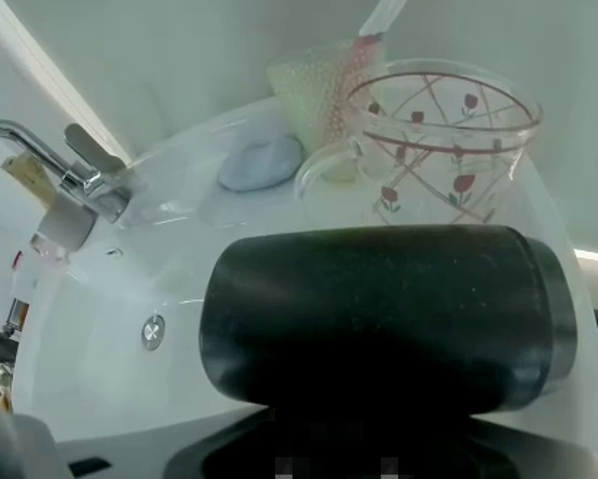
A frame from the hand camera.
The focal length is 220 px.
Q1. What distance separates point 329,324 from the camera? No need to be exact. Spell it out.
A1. Fifty-seven millimetres

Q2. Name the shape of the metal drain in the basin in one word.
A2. Round

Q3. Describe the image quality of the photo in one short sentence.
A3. The image is somewhat hazy and soft, with little fine detail.

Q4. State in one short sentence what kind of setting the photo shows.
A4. It shows a white washbasin with a chrome faucet.

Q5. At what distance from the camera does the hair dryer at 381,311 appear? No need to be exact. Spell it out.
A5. Fifty-four millimetres

